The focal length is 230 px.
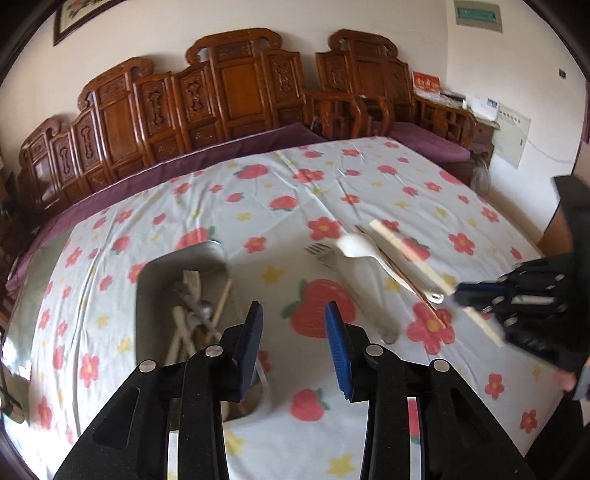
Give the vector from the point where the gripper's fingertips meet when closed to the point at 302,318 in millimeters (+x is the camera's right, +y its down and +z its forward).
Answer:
(9, 41, 121)

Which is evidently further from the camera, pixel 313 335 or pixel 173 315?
pixel 173 315

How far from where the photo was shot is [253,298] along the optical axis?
273mm

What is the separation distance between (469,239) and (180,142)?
127.0 cm

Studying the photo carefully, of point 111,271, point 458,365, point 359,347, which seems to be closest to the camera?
point 359,347

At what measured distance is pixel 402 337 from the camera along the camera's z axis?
0.222 m

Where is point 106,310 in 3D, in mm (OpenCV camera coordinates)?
(-302, 95, 261)

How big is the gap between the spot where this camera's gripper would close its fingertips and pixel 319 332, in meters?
0.123

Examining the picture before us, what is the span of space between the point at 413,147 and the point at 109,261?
3.674ft

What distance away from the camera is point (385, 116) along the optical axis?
2.289 feet

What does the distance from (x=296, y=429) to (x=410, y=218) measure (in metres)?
0.364

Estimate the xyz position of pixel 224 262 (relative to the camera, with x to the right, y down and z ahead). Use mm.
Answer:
(-92, 15, 288)

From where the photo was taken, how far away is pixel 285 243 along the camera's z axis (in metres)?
0.338

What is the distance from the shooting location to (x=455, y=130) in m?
0.966

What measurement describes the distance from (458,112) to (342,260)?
4.392ft

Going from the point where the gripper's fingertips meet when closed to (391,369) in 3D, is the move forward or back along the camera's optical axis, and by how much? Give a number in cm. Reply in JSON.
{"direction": "back", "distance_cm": 6.5}

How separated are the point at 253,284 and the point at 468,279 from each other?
314 mm

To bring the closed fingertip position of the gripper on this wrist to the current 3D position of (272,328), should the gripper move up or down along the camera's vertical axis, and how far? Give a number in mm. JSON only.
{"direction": "down", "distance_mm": 52}

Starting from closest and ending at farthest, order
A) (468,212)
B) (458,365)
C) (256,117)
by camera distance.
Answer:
(458,365) < (468,212) < (256,117)

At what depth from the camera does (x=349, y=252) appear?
0.297 metres

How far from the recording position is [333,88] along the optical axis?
1.066 m

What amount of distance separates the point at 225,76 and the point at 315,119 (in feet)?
1.781

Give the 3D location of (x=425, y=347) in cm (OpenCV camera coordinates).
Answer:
(14.8, 10.8, 20.9)

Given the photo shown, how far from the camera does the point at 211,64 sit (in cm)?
82.5

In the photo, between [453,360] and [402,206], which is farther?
[402,206]

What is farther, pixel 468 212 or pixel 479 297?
pixel 468 212

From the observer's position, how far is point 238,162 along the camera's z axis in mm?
564
